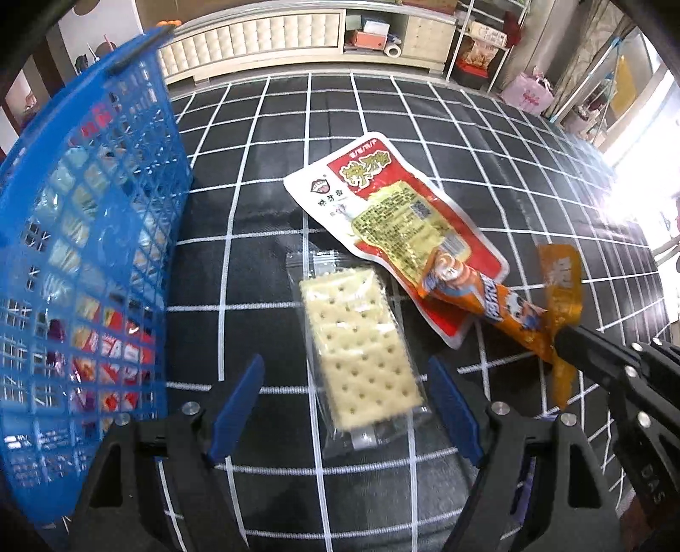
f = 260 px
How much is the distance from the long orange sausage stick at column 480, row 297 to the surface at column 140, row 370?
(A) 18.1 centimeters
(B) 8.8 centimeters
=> (A)
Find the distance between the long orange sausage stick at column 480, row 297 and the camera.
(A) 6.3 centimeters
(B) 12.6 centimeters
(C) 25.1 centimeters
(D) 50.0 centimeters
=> (B)
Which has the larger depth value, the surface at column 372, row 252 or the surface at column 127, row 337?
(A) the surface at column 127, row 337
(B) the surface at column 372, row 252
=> (B)
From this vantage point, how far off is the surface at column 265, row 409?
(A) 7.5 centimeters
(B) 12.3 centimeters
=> (B)
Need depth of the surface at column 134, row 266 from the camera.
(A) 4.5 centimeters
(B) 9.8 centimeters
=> (B)
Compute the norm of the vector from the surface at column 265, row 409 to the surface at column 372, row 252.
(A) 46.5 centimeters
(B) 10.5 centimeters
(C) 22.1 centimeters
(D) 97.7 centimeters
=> (B)
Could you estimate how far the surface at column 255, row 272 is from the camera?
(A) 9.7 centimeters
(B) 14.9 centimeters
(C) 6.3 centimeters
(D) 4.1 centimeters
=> (B)
